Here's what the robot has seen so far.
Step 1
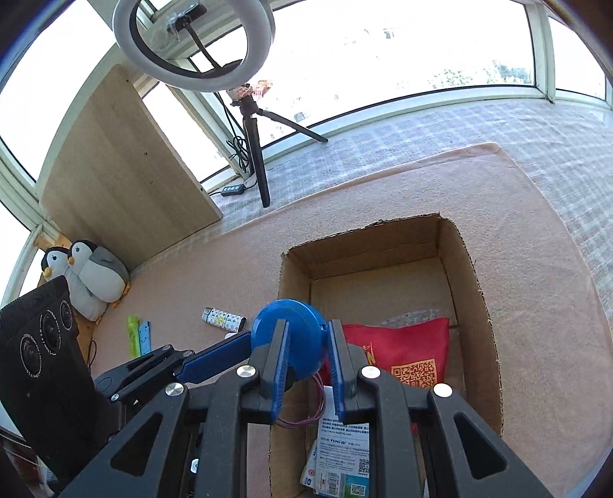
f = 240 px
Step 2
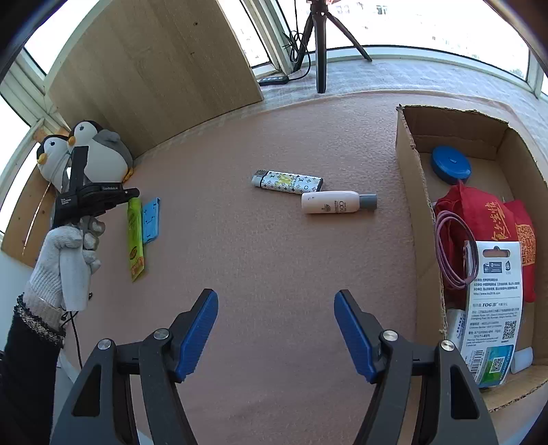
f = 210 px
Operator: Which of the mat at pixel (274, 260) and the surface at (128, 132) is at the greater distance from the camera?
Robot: The surface at (128, 132) is further.
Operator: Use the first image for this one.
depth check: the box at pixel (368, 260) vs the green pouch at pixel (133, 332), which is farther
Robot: The green pouch is farther.
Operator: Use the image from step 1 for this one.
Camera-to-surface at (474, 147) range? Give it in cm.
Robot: Looks like 28.6 cm.
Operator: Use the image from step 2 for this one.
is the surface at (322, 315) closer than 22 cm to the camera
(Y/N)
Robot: Y
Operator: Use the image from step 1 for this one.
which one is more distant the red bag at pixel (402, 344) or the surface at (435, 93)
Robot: the surface at (435, 93)
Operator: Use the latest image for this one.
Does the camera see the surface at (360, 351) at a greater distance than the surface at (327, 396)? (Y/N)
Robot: N
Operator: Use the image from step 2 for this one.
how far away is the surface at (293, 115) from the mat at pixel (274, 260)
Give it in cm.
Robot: Around 23.1 cm.
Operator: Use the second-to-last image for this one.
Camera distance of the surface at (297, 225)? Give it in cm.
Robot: It's roughly 35.2 cm from the lens.
